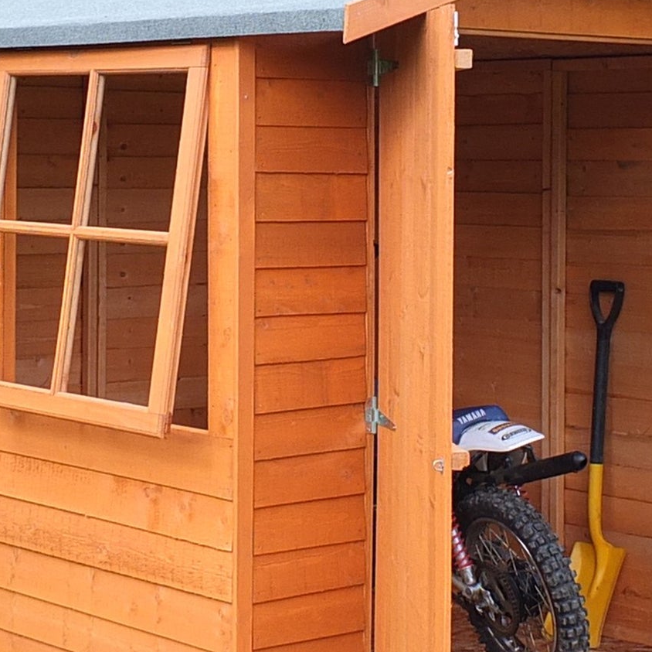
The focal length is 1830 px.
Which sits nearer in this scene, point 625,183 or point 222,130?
point 222,130

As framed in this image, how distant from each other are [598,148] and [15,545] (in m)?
2.58

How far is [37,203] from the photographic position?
21.4 feet

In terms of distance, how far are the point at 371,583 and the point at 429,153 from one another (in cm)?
137

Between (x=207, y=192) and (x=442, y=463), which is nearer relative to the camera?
(x=442, y=463)

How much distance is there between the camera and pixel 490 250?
7.06 metres

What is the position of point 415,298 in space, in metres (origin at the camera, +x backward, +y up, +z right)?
(-4.24, 0.06, 0.21)

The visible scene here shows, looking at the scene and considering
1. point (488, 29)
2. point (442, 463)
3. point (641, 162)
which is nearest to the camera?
point (442, 463)

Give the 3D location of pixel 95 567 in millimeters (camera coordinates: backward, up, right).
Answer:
(-5098, -665, -635)

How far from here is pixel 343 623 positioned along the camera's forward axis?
15.9 feet

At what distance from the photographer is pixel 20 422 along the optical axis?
17.6ft

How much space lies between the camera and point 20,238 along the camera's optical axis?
6531 millimetres

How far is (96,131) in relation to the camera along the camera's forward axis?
16.2ft

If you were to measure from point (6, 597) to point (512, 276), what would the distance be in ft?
8.06

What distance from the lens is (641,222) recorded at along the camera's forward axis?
6504mm

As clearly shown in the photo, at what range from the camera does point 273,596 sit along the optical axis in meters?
4.69

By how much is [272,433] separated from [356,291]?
1.45ft

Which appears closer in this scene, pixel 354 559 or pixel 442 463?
pixel 442 463

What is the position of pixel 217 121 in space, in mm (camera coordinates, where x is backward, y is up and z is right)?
(-4597, 514, -272)

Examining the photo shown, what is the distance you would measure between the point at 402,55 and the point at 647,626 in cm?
297

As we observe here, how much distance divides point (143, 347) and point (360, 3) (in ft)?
10.6

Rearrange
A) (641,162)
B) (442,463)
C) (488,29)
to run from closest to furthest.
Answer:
(442,463)
(488,29)
(641,162)

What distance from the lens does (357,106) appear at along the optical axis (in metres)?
4.73
